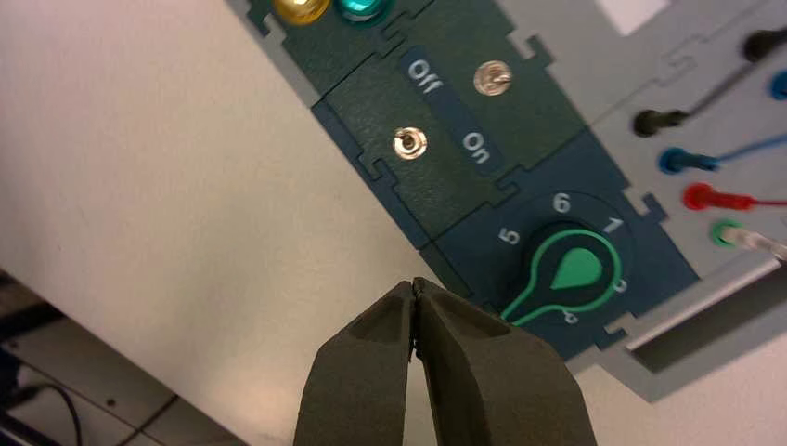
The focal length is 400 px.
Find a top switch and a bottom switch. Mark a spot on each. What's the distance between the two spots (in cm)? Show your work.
Top switch: pixel (492, 76), depth: about 20.1 cm
Bottom switch: pixel (408, 143), depth: about 21.2 cm
Offset across the image: about 5.3 cm
Depth offset = 21.2 - 20.1 = 1.1 cm
Straight-line distance = sqrt(offset across the image^2 + depth offset^2) = sqrt(5.3^2 + 1.1^2) = 5.4 cm
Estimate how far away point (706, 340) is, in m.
0.208
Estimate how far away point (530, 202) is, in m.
0.208
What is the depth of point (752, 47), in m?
0.181
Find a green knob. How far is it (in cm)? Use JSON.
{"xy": [575, 269], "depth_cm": 18.9}
